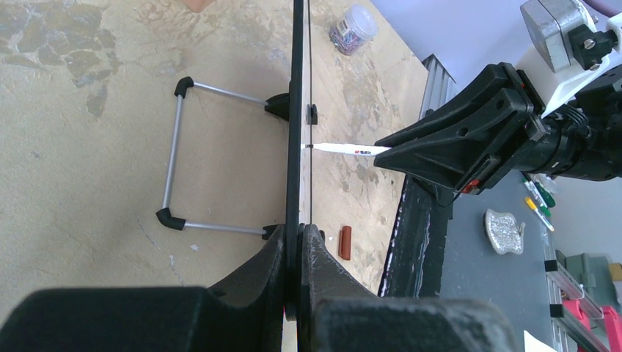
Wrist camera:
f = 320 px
Operator: Which one is closer up, the spot at <579, 243> or the spot at <573, 324>?
a) the spot at <573, 324>
b) the spot at <579, 243>
Robot: a
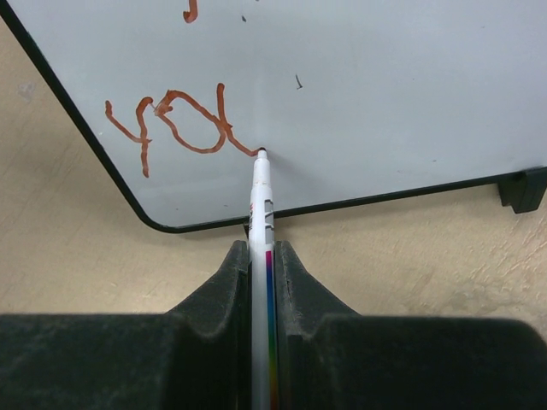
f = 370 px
Operator: Which one is closer up, the spot at <346, 363> or the spot at <331, 237>?
a) the spot at <331, 237>
b) the spot at <346, 363>
Robot: b
